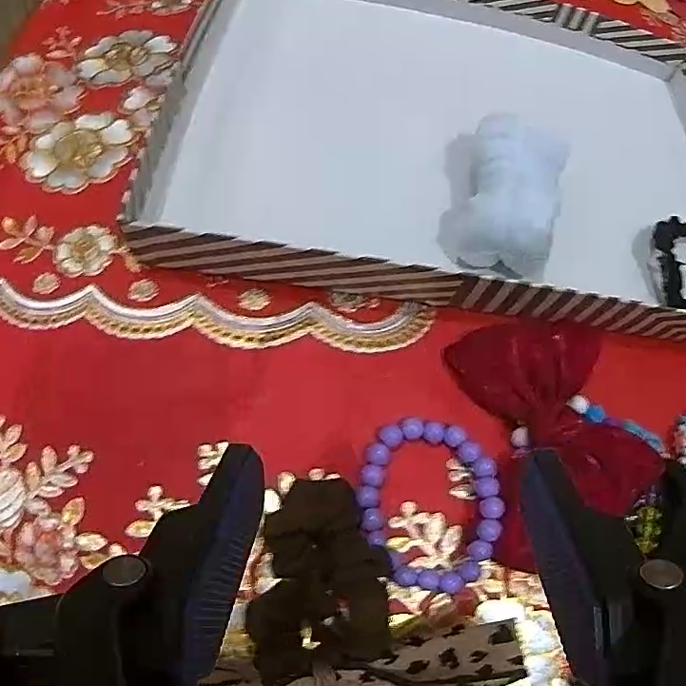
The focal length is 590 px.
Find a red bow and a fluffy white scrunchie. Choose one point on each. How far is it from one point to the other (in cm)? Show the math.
Red bow: pixel (519, 372), depth ≈ 24.5 cm
Fluffy white scrunchie: pixel (519, 162), depth ≈ 26.7 cm
Difference across the image ≈ 9.7 cm
Depth difference = 26.7 - 24.5 = 2.2 cm
Distance = sqrt(difference across the image^2 + depth difference^2) = sqrt(9.7^2 + 2.2^2) = 9.9 cm
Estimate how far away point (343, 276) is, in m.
0.248
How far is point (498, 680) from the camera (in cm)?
17.3
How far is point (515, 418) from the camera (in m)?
0.255
